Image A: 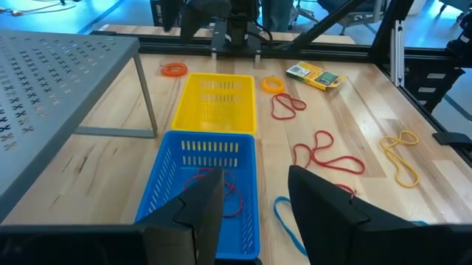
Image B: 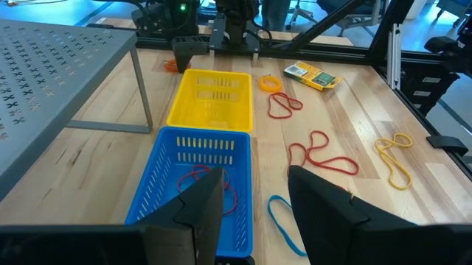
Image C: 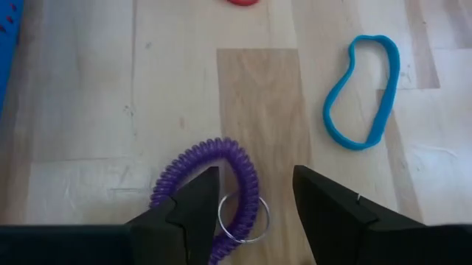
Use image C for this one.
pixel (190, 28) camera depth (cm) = 12.9
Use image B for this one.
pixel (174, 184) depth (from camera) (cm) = 30.6
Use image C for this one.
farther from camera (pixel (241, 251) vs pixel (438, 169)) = pixel (438, 169)
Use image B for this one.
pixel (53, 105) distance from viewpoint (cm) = 17.1
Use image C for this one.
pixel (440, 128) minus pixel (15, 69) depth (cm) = 2.3
